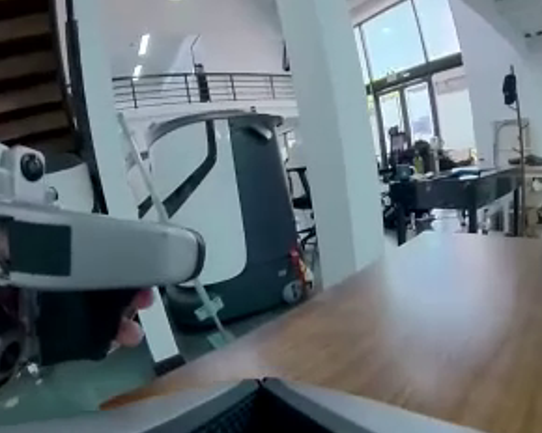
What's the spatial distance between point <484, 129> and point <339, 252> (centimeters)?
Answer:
Around 536.2 cm
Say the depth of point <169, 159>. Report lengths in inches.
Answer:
Around 50.3 in
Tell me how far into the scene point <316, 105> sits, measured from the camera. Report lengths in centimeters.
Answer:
Around 112.4 cm
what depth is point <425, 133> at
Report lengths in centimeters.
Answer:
Around 588.9 cm
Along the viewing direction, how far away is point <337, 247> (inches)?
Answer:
Around 47.1 in
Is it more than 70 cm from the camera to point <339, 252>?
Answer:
Yes
